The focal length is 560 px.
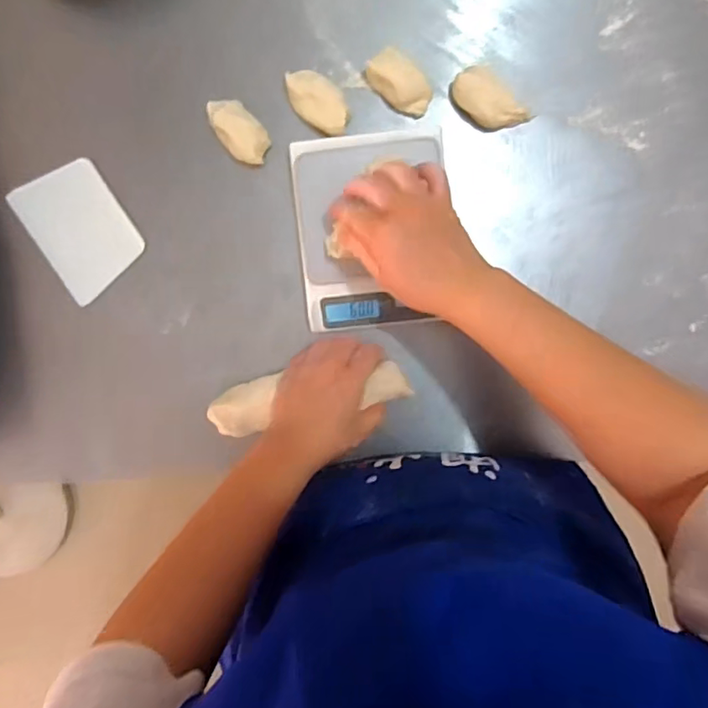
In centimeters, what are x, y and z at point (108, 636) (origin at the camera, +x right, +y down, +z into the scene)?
(-16.6, 19.1, 38.1)

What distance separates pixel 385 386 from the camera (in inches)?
22.34

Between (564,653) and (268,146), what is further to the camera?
(268,146)

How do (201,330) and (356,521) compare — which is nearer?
(356,521)

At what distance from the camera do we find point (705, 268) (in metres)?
0.58

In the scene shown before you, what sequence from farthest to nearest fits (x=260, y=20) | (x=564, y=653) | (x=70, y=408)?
(x=70, y=408), (x=260, y=20), (x=564, y=653)

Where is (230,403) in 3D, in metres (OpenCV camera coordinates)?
(-0.125, 0.050, 0.569)

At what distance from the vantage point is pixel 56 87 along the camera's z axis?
58.5 cm

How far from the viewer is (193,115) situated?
21.75 inches

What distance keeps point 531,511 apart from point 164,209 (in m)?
0.45

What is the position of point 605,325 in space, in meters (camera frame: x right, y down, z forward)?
(0.258, -0.030, 0.579)

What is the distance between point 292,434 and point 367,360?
0.353 feet

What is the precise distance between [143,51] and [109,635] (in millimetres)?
528

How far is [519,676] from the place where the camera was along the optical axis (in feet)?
0.71

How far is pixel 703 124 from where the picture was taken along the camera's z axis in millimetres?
558

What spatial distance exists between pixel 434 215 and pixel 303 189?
0.494ft

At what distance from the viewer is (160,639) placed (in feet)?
1.26

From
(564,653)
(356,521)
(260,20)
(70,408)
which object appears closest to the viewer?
(564,653)

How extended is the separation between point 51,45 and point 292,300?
37.0cm

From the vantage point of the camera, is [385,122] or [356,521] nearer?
[356,521]

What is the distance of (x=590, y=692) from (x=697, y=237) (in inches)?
20.18

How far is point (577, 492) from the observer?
1.674 ft

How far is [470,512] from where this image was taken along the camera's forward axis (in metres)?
0.43
